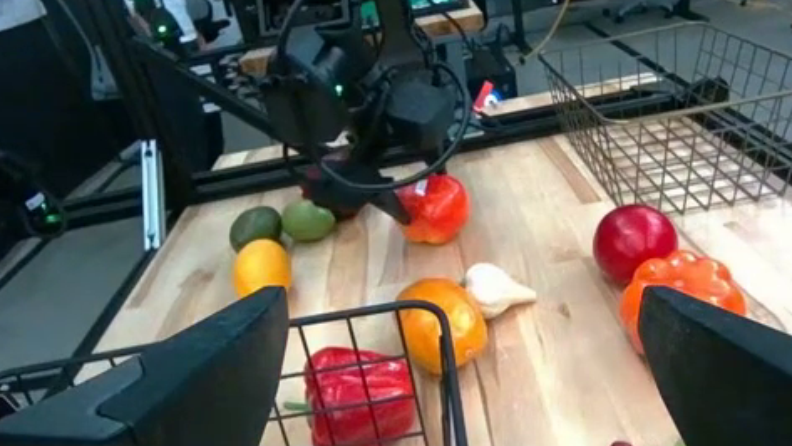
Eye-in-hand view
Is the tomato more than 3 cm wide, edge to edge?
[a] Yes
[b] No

a

